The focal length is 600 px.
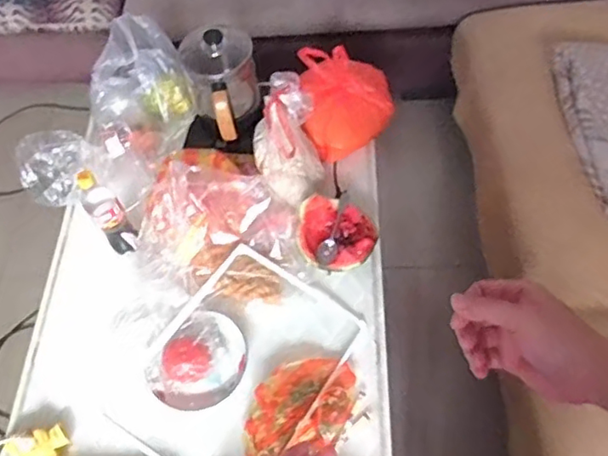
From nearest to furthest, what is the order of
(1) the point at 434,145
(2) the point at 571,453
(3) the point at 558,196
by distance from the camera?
1. (2) the point at 571,453
2. (3) the point at 558,196
3. (1) the point at 434,145

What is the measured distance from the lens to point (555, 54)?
1392mm

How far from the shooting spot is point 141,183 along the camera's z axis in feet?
4.29

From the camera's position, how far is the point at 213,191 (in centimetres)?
118.0

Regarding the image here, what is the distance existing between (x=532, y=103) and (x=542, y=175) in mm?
222

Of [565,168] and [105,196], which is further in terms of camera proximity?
[565,168]

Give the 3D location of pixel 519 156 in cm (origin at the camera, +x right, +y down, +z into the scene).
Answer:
(45.6, -15.1, 126.4)

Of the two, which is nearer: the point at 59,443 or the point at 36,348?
the point at 59,443

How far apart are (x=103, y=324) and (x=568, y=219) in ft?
3.12

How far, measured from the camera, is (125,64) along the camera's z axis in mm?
1303

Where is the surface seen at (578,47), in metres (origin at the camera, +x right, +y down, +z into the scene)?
(0.616, -0.405, 1.338)

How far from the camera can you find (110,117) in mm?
1277

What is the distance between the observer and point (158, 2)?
5.742 ft

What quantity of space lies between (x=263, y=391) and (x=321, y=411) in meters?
0.10

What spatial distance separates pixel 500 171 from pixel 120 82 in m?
0.85

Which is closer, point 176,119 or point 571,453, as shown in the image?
point 571,453

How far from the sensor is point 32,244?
186.7 centimetres

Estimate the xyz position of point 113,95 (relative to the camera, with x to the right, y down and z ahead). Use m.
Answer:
(-0.415, -0.288, 1.299)

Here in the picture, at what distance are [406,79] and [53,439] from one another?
4.430ft

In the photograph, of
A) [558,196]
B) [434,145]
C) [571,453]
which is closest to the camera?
[571,453]

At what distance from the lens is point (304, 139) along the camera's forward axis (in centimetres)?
122.5

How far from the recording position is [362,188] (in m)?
1.26

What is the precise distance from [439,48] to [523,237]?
72.3 centimetres
